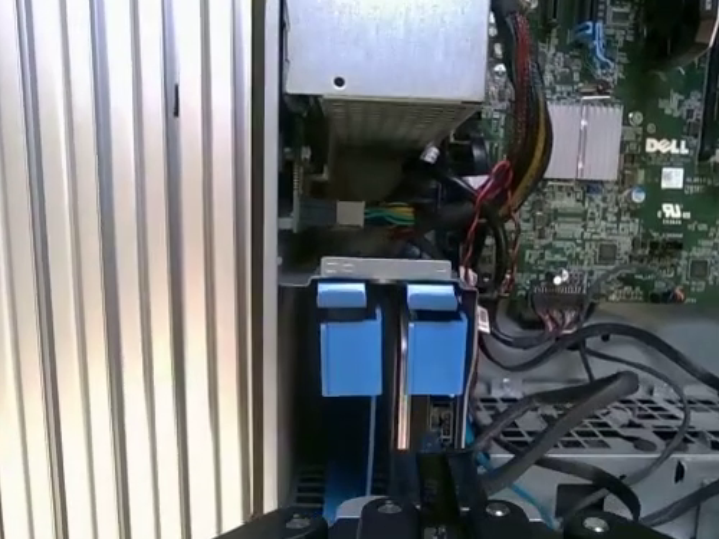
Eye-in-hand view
[request] Could you estimate how far the point at (547, 16) is from the camera? Measure in millimeters.
[reply] 316
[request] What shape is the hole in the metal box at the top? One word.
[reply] Round
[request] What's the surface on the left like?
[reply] It's a silvery metal surface with long parallel grooves.
[request] Can you tell me whether the point at (708, 482) or the point at (679, 107) is closer to the camera?
[reply] point at (708, 482)
[request] Depth reading at the point at (340, 3)? Measure in millimeters.
[reply] 176
[request] I want to know how far the disk seen at (437, 360) is from the camera. Measure in millimeters.
[reply] 196
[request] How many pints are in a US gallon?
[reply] Eight pints
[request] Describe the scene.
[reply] An open Dell computer is seen from above, next to a grooved metal surface. Inside are a metal box at the top, two blue plastic tabs on drive holders, a green circuit board and many cables. Dark gripper parts show at the bottom edge.
